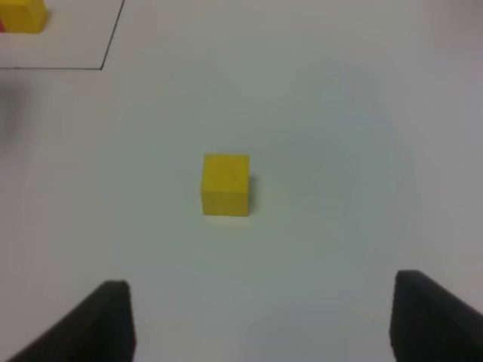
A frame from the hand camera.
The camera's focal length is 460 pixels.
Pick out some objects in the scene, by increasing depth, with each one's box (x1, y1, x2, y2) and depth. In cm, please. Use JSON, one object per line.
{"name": "yellow cube", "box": [201, 155, 249, 216], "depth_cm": 38.4}
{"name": "yellow cube", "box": [0, 0, 48, 33], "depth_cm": 54.1}

